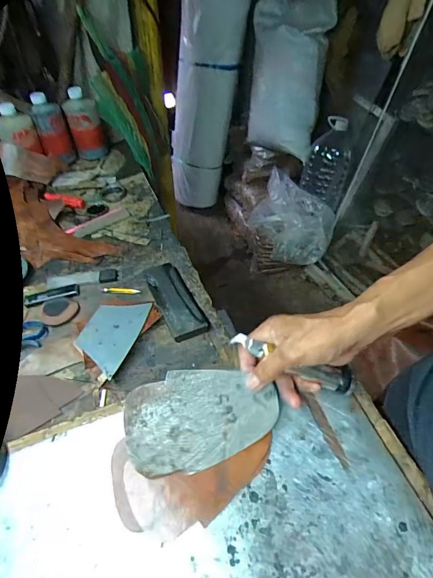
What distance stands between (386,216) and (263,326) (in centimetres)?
148.3

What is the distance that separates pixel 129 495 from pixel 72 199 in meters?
0.606

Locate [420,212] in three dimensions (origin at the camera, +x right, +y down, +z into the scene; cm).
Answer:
(88.3, -33.0, 156.7)

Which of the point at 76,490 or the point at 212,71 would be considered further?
the point at 212,71

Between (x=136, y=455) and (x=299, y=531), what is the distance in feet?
0.564

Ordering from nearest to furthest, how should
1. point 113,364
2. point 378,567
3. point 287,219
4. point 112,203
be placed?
point 378,567, point 113,364, point 112,203, point 287,219

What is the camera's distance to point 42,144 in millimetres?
798

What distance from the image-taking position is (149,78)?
3.328 feet

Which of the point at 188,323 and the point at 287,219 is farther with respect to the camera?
the point at 287,219

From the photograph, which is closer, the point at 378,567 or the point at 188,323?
the point at 378,567

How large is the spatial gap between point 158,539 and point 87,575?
6.8cm

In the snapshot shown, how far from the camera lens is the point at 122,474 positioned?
37.5 centimetres

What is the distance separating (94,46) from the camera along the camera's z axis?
77.7cm

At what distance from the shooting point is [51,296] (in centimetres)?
57.0

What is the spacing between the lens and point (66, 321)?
54.1cm

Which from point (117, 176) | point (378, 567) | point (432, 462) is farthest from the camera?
point (117, 176)

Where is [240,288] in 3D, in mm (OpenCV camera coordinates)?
(111, -4, 1711)

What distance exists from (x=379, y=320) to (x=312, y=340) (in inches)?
2.64

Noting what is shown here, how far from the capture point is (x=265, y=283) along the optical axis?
173.9 centimetres

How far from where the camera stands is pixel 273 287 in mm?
1729

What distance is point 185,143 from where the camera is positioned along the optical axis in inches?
73.25

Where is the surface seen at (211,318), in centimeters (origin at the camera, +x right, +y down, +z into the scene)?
(-0.7, 4.5, 54.8)

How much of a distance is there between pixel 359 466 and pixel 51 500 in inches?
12.42
